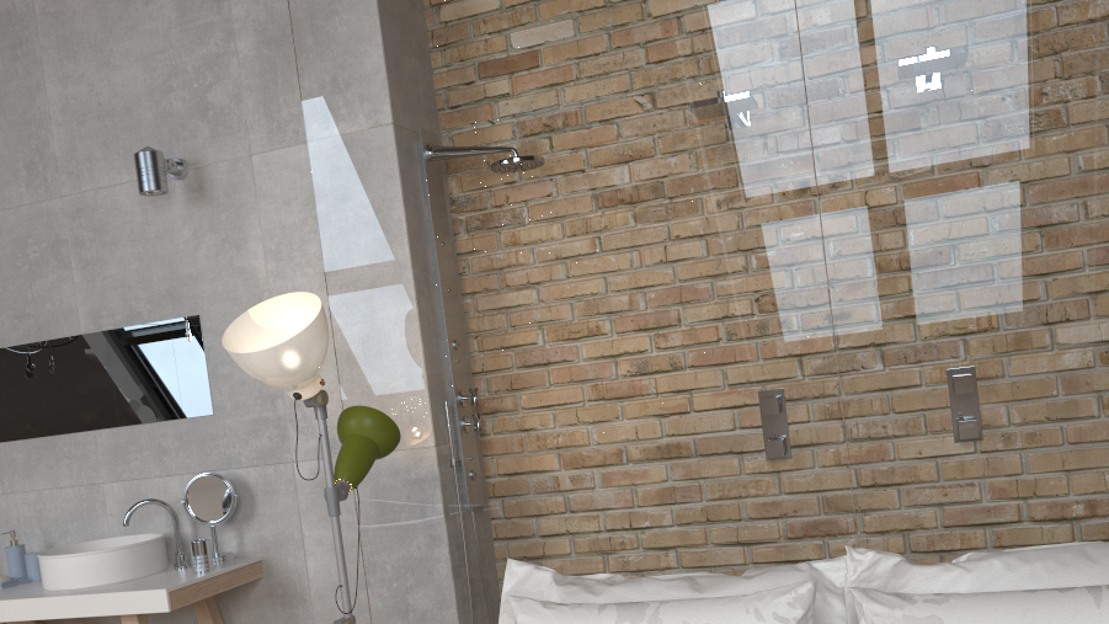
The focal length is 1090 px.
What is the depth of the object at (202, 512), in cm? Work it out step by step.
Opposite edges: (186, 486), (222, 559)
True span ~ 30.2 cm
Apparent span = sqrt((222 - 186)**2 + (559 - 486)**2) = 81 px
Depth = focal length * true span / apparent span = 1090 * 30.2 / 81 = 406.4 cm
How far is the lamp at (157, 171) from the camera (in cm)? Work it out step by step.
Opposite edges: (135, 171), (188, 171)
True span ~ 19.1 cm
Apparent span = 188 - 135 = 53 px
Depth = focal length * true span / apparent span = 1090 * 19.1 / 53 = 392.8 cm
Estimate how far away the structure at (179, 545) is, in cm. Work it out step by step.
Opposite edges: (124, 514), (188, 566)
True span ~ 30.8 cm
Apparent span = sqrt((188 - 124)**2 + (566 - 514)**2) = 82 px
Depth = focal length * true span / apparent span = 1090 * 30.8 / 82 = 409.4 cm
